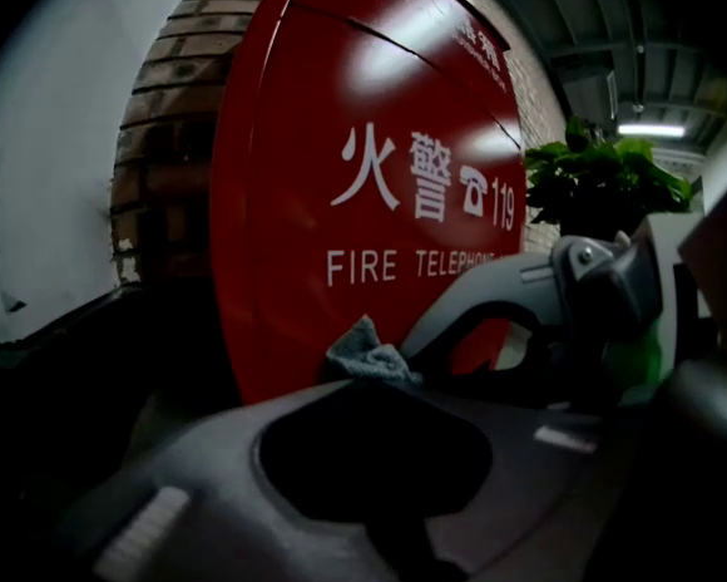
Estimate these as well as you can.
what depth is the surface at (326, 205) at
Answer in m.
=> It's roughly 0.083 m from the lens.
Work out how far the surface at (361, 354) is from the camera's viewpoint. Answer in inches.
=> Approximately 4.6 in.
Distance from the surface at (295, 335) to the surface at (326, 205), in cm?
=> I'd say 6.5 cm.
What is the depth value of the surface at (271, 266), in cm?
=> That's 7.7 cm.
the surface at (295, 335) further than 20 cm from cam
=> no
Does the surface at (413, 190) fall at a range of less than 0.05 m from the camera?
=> no
